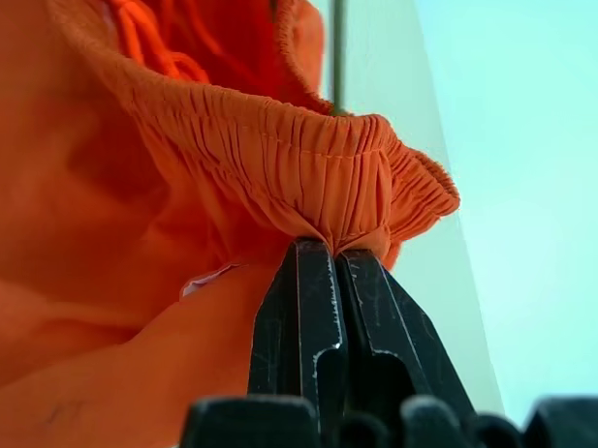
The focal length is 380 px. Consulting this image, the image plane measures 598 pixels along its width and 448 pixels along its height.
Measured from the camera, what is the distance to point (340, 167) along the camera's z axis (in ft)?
0.266

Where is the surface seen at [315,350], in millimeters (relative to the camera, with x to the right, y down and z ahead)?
(3, 20, 59)

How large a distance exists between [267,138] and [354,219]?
0.026 meters

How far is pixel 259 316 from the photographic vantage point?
0.064 metres

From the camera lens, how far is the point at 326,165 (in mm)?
81

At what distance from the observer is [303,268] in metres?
0.073

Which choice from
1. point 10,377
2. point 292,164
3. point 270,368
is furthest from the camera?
point 10,377

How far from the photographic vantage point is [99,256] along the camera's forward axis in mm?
170

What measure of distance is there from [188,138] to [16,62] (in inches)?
5.37

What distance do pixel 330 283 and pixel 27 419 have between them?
0.480 ft

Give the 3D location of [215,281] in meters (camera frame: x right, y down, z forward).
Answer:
(-0.027, 0.018, 0.123)

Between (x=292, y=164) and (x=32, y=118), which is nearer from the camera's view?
(x=292, y=164)

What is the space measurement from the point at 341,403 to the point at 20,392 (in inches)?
5.71

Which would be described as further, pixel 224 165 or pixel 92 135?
pixel 92 135

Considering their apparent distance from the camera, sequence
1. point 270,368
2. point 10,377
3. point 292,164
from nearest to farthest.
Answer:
point 270,368, point 292,164, point 10,377

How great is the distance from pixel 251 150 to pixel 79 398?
128 millimetres

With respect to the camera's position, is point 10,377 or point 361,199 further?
point 10,377

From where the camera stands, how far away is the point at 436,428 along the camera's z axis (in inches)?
1.99

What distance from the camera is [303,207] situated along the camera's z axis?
0.087m

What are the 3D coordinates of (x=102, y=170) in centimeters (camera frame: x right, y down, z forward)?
(-9.2, -2.5, 17.8)

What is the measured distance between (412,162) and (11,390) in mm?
168

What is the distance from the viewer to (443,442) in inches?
1.93

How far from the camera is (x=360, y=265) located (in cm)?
7.6
